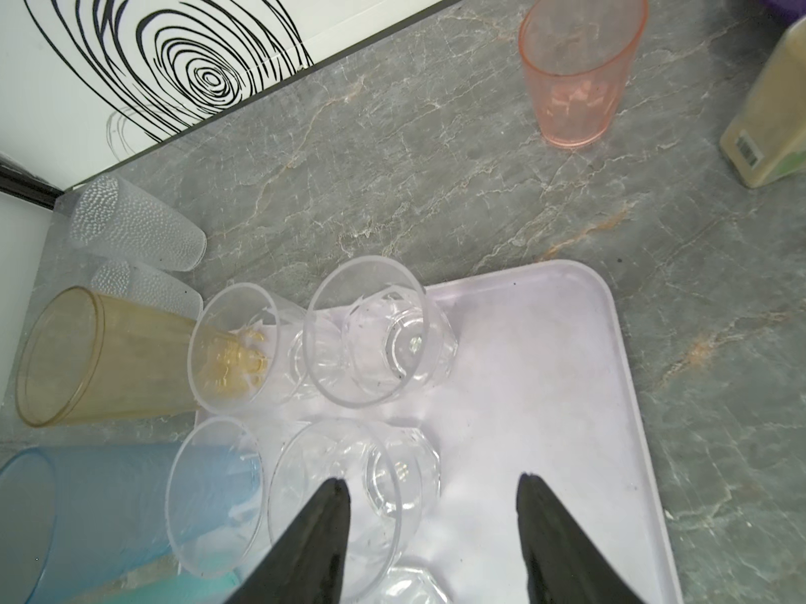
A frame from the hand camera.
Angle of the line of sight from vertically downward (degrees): 30
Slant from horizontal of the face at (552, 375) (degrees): 1
